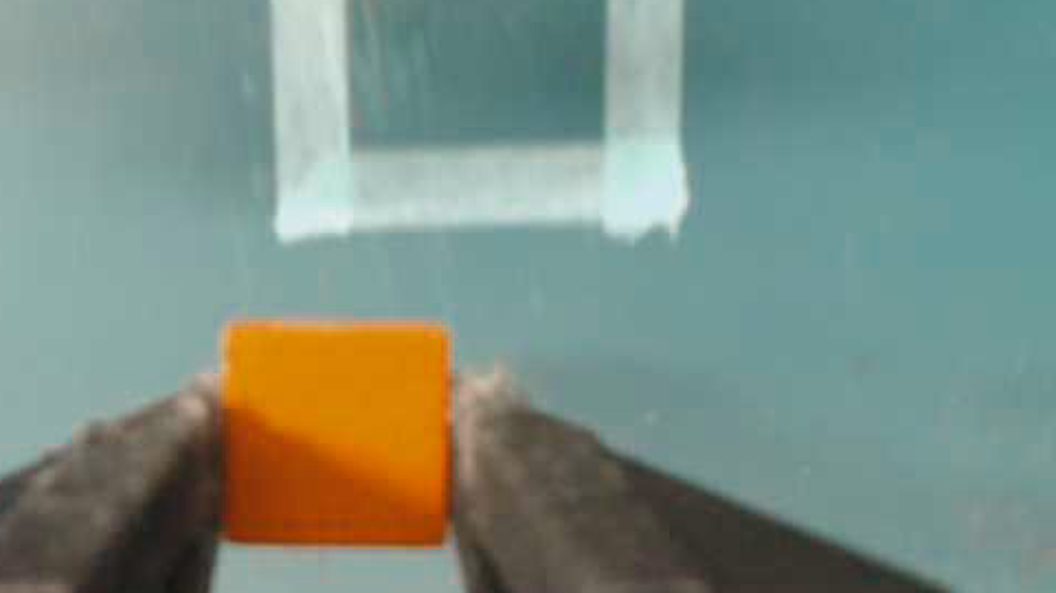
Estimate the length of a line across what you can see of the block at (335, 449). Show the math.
True size ≈ 2.4 cm
Edges: (335, 323), (335, 545)
Size in pixels = 545 - 323 = 222 px
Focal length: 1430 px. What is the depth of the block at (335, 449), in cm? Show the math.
Distance = focal length · true size / size in pixels = 1430 · 2.4 / 222 = 15.5 cm
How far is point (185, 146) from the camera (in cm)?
23.1
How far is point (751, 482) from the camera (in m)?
0.24
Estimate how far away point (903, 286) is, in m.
0.23
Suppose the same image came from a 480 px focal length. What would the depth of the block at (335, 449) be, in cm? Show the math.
Distance = focal length · true size / size in pixels = 480 · 2.4 / 222 = 5.2 cm
